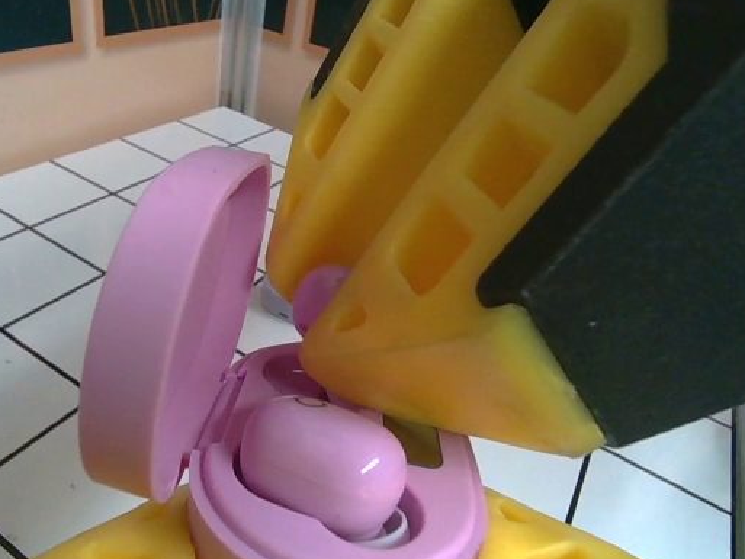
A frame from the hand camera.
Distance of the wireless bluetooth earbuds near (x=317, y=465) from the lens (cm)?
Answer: Close to 6.6 cm.
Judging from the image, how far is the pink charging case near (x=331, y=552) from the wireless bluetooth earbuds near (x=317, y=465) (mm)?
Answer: Estimated: 9 mm.
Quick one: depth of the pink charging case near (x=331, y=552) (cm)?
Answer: Its depth is about 6.1 cm.
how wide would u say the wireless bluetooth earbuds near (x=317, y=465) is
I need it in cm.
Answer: Just about 1.4 cm.
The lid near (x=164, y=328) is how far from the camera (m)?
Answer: Around 0.052 m.
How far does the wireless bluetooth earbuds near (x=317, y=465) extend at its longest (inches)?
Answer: Best guess, 0.8 in.
